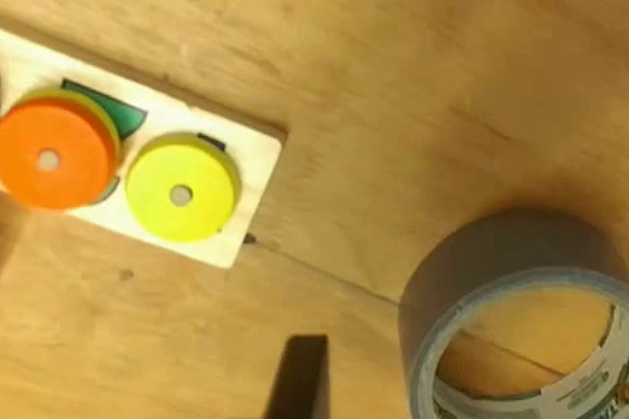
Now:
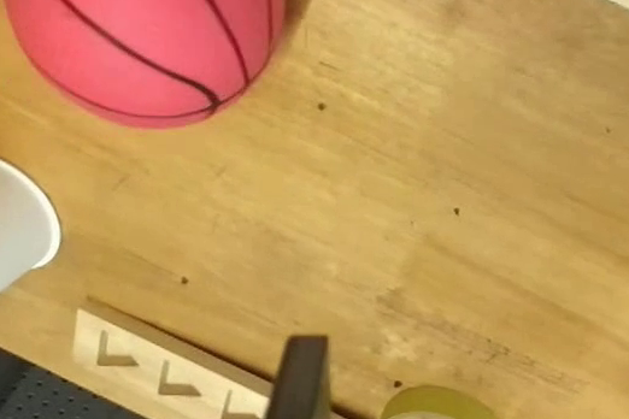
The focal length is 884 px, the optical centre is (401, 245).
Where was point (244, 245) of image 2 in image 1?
out of view
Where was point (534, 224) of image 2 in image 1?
out of view
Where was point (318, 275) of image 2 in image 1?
out of view
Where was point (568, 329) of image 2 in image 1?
out of view
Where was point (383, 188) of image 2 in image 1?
out of view
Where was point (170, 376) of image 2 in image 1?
out of view
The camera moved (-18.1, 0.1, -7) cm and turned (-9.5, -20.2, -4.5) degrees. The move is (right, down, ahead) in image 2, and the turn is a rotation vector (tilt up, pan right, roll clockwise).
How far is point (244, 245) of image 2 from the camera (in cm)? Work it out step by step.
In image 1: out of view, so can't triangulate
Estimated depth ≈ 54.9 cm
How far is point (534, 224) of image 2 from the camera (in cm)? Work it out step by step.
In image 1: out of view, so can't triangulate
Estimated depth ≈ 48.5 cm
